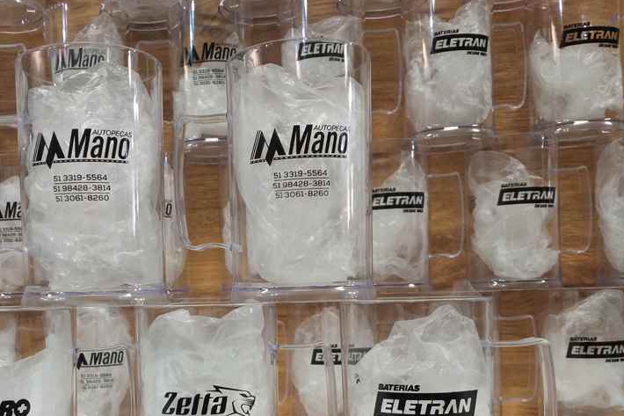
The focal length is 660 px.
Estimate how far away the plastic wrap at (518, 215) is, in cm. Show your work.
Edge pixels: (509, 152), (516, 282)
Physical size ≈ 13.1 cm
Apparent size = sqrt((516 - 509)^2 + (282 - 152)^2) = 130 px
Depth = focal length * physical size / apparent size = 660 * 13.1 / 130 = 66.5 cm
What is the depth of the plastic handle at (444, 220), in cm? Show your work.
Edge pixels: (447, 172), (447, 257)
Physical size ≈ 8.7 cm
Apparent size = 257 - 172 = 85 px
Depth = focal length * physical size / apparent size = 660 * 8.7 / 85 = 67.6 cm
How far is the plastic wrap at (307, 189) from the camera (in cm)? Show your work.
Edge pixels: (281, 66), (281, 287)
Physical size ≈ 13.6 cm
Apparent size = 287 - 66 = 221 px
Depth = focal length * physical size / apparent size = 660 * 13.6 / 221 = 40.6 cm
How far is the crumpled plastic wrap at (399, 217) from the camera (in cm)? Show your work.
Edge pixels: (404, 152), (403, 282)
Physical size ≈ 13.6 cm
Apparent size = sqrt((404 - 403)^2 + (282 - 152)^2) = 130 px
Depth = focal length * physical size / apparent size = 660 * 13.6 / 130 = 69.0 cm
